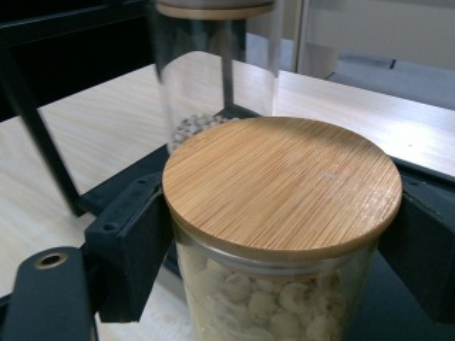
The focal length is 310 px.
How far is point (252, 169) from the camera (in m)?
0.08
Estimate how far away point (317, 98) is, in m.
0.42
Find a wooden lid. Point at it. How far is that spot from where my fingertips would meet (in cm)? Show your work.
Where the fingertips would meet: at (270, 188), depth ≈ 11.2 cm
Wooden lid: at (282, 186), depth ≈ 7.4 cm
Ahead = object depth - fingertip depth = 7.4 - 11.2 = -3.8 cm
Right of the fingertips ≈ 0.0 cm
Down from the fingertips ≈ -0.3 cm
Distance = √(ahead² + right² + down²) = √((-3.8)² + 0.0² + (-0.3)²) = 3.8 cm
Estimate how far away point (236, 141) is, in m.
0.09
